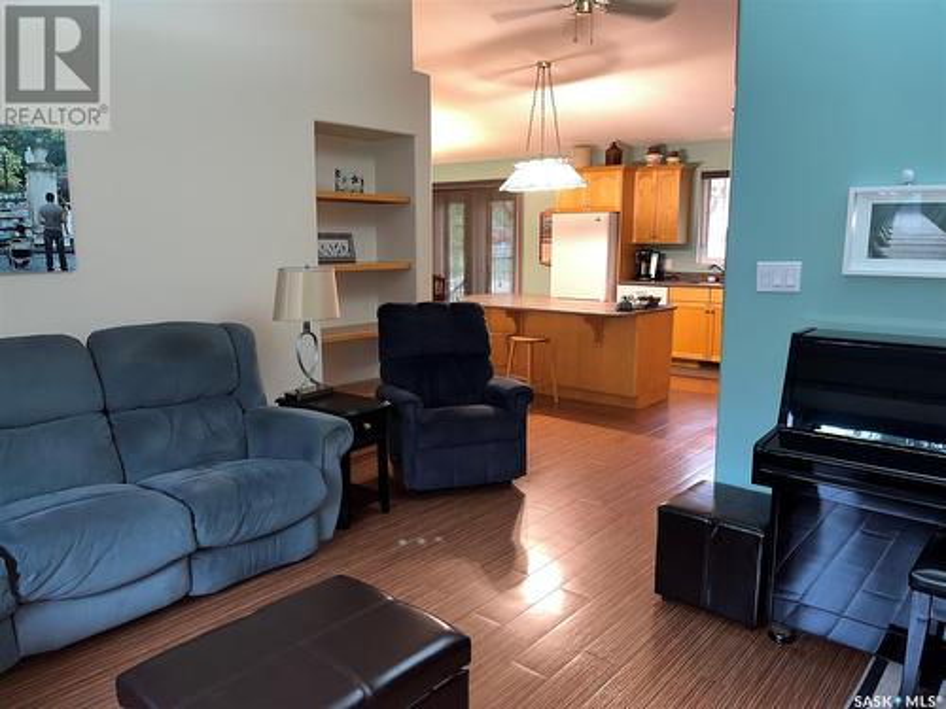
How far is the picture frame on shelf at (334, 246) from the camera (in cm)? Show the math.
Endpoints: (317, 249), (355, 248)
True size ≈ 25.3 cm
Size in pixels = sqrt((355 - 317)^2 + (249 - 248)^2) = 38 px
Focal length ≈ 700 px
Distance from the camera = focal length * true size / size in pixels = 700 * 25.3 / 38 = 466.1 cm
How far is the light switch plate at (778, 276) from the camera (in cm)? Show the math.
Endpoints: (755, 276), (801, 276)
True size ≈ 17.4 cm
Size in pixels = 801 - 755 = 46 px
Distance from the camera = focal length * true size / size in pixels = 700 * 17.4 / 46 = 264.8 cm
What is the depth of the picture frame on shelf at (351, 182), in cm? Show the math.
Endpoints: (333, 180), (365, 180)
True size ≈ 20.9 cm
Size in pixels = 365 - 333 = 32 px
Distance from the camera = focal length * true size / size in pixels = 700 * 20.9 / 32 = 457.2 cm
